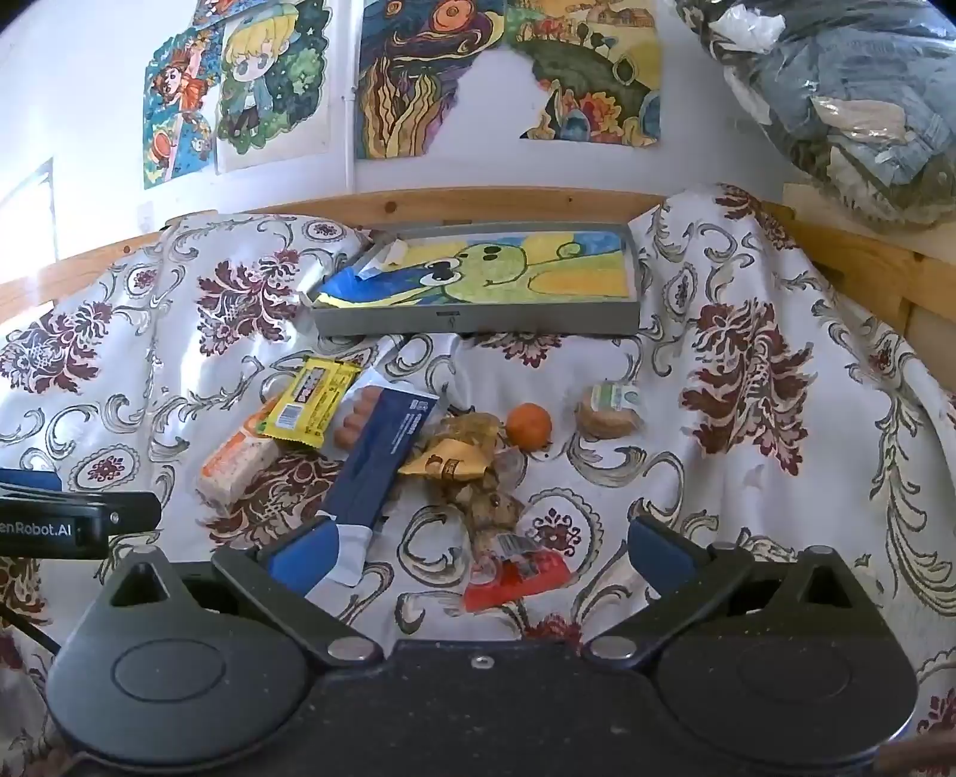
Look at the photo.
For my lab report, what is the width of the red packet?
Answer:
2.0 inches
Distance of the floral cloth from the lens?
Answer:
9.6 inches
